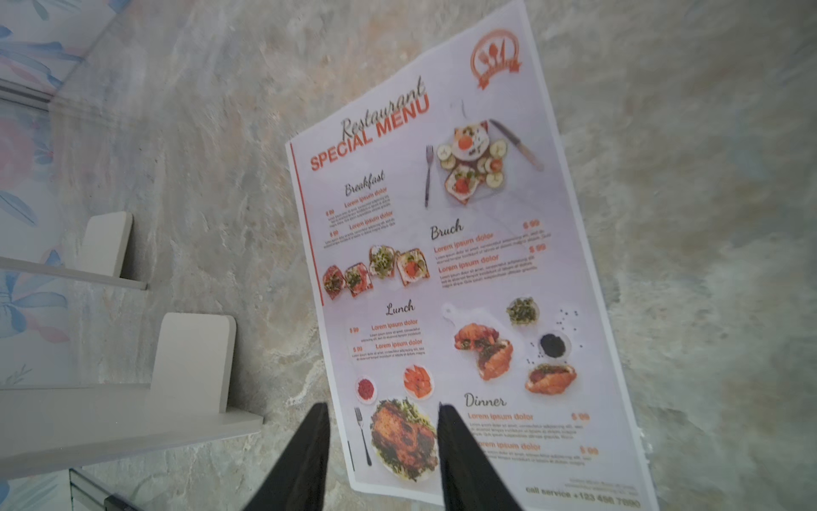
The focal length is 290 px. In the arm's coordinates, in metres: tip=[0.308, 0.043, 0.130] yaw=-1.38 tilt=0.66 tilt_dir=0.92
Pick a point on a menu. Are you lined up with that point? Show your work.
Menu: at (461, 304)
Going straight down, the gripper lands at: (470, 335)
Error right in the image: about -0.006 m
Error up in the image: about 0.020 m
Image right, in the arm's axes = (cos(yaw), sin(yaw)) = (cos(-1.38), sin(-1.38)) = (0.190, -0.982)
Image up, in the arm's axes = (-sin(yaw), cos(yaw)) = (0.982, 0.190)
Move = error right * image right + error up * image up = -0.006 * (0.190, -0.982) + 0.020 * (0.982, 0.190) = (0.019, 0.010) m
Goal = tip + move = (0.308, 0.043) + (0.019, 0.010) = (0.327, 0.053) m
Length of the move = sqrt(0.019^2 + 0.010^2) = 0.021 m
Lined up (within 0.02 m)? 0.021 >= 0.02, so no
